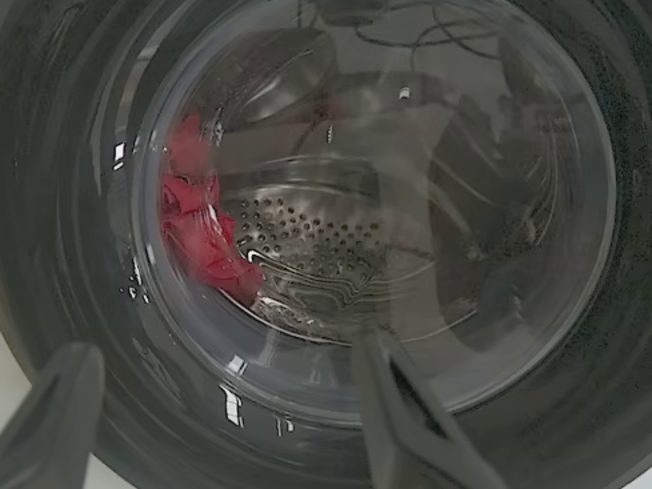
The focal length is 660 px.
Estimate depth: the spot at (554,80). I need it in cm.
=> Roughly 38.7 centimetres
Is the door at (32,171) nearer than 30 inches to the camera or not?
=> Yes
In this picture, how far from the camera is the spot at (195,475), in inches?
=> Roughly 17.8 inches
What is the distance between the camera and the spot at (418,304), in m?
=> Roughly 0.472 metres
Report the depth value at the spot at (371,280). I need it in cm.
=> Roughly 47.5 centimetres
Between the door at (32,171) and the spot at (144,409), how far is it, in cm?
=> Roughly 17.7 centimetres
